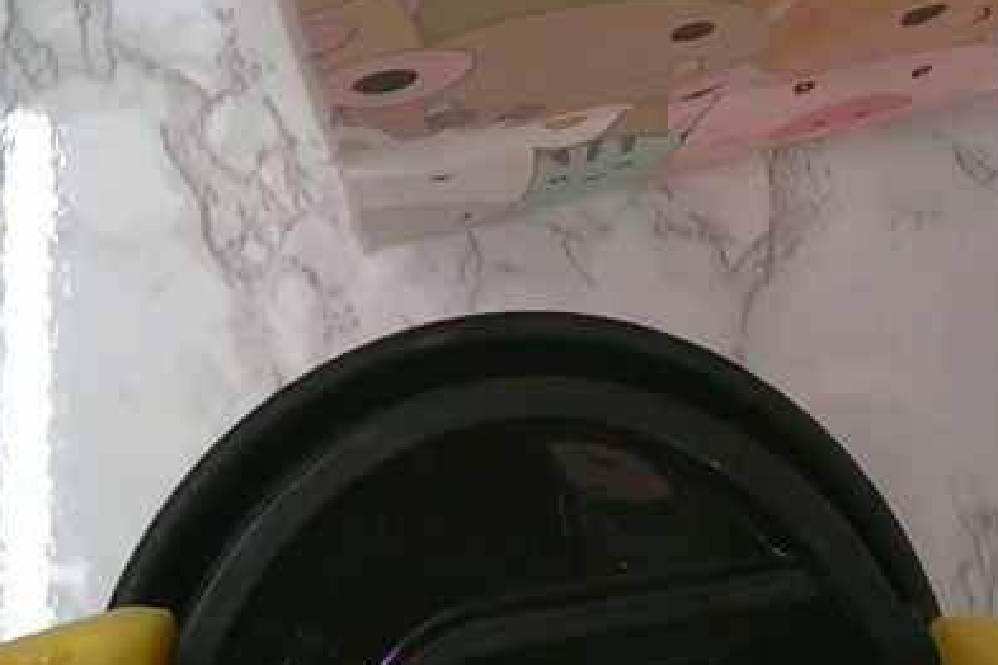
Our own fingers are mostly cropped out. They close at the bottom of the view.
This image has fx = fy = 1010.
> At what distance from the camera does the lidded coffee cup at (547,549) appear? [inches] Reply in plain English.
4.0 in or so.
